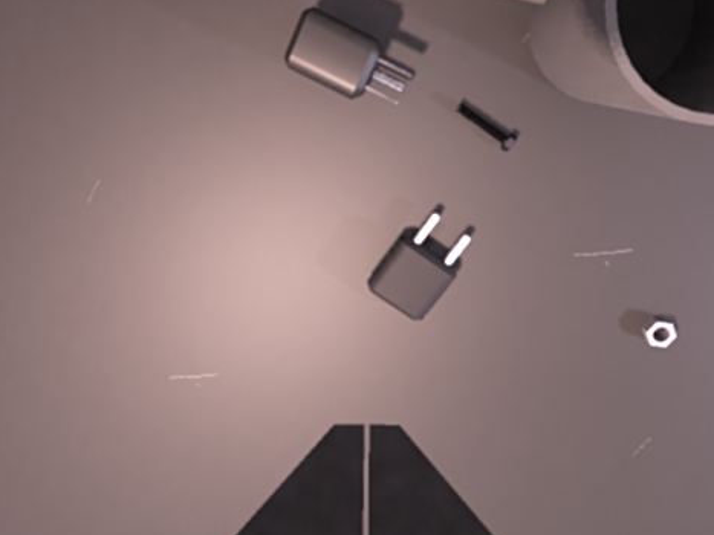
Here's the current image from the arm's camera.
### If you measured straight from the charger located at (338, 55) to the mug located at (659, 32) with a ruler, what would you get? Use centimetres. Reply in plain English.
I get 14.4 cm.

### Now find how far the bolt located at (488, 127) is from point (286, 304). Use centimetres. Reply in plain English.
Just about 14.0 cm.

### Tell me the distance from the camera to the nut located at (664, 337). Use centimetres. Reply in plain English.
Roughly 31.4 cm from the viewpoint.

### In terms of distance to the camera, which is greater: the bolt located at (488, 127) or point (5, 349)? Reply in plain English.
Probably point (5, 349).

